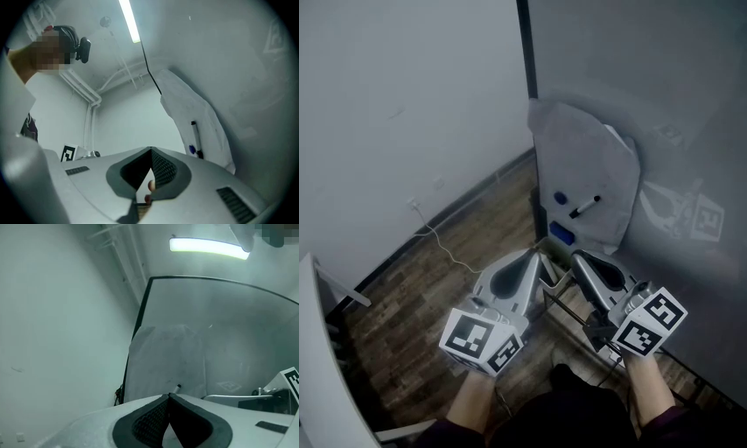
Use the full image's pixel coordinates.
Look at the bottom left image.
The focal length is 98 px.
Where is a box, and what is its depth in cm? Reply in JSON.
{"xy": [169, 357], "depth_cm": 26.2}
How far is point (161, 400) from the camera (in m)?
0.090
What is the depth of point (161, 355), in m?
0.266
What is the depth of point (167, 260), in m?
1.739
